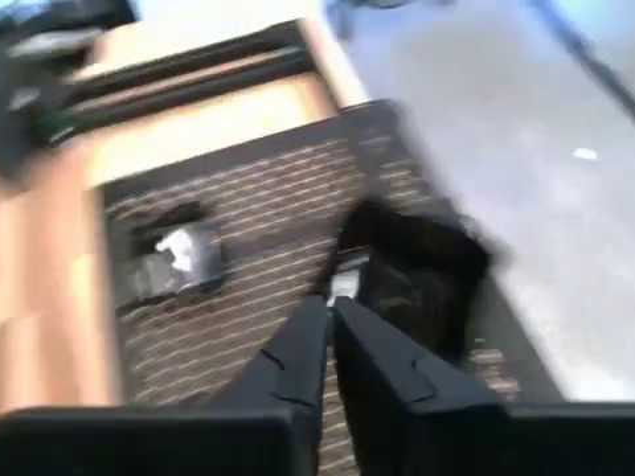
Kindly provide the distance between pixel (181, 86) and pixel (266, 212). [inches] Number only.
13.0
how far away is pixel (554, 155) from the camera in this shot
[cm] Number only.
149.7
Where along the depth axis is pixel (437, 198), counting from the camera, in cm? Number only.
28.3
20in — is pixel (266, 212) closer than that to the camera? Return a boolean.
True
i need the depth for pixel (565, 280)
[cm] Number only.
127.9
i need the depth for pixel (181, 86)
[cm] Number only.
52.4
